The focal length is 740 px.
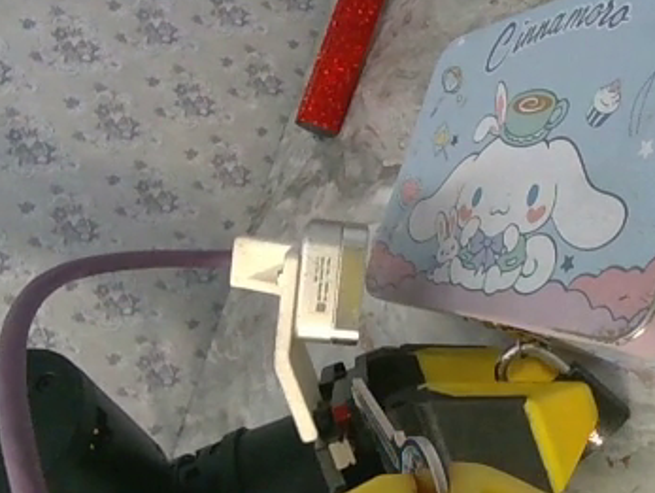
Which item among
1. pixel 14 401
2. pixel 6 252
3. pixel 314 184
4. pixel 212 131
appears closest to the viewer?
pixel 14 401

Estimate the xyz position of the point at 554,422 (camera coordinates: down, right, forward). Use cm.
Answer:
(6.0, 7.7, 24.5)

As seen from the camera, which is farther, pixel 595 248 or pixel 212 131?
pixel 212 131

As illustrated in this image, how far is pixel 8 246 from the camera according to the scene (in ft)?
2.480

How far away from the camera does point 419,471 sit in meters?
0.089

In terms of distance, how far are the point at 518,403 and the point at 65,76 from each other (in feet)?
2.210

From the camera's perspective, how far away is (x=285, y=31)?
888 mm

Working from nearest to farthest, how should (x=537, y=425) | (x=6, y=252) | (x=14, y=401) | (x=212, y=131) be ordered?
(x=14, y=401) → (x=537, y=425) → (x=6, y=252) → (x=212, y=131)

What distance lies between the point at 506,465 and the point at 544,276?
0.214 ft

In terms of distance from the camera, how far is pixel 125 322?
2.616ft

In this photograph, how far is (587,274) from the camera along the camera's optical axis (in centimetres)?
21.1

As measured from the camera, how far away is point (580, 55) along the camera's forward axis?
9.82 inches

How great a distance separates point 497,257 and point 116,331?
0.610 meters

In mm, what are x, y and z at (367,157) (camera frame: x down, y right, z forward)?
(-71, 32, 588)

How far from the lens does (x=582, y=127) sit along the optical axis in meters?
0.235

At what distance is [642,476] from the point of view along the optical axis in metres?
0.255

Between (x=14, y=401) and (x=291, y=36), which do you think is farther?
(x=291, y=36)

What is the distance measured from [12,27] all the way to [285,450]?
2.123 ft

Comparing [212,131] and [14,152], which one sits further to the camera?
[212,131]

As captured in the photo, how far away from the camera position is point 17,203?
30.00 inches

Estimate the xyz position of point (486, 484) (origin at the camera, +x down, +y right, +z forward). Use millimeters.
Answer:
(28, 18, 84)

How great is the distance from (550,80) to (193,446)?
1.834ft

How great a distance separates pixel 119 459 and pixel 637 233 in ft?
0.556
